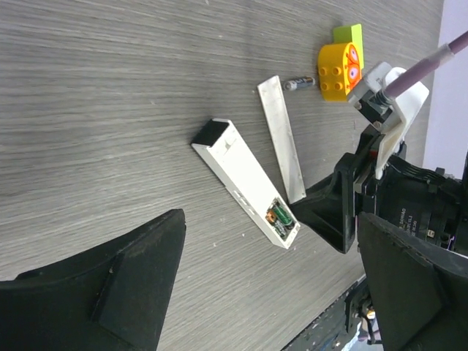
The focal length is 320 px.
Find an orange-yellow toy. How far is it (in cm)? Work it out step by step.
Location: (338, 58)
Opposite edges: (339, 43), (339, 101)
Apparent size = 101 - 43 = 58 px
Physical size ≈ 6.0 cm
Depth = focal length × physical size / apparent size = 320 × 6.0 / 58 = 33.1 cm
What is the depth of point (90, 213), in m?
0.189
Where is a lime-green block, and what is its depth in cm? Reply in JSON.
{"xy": [347, 33], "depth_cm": 34.9}
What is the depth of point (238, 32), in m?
0.254
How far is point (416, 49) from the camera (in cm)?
58.3
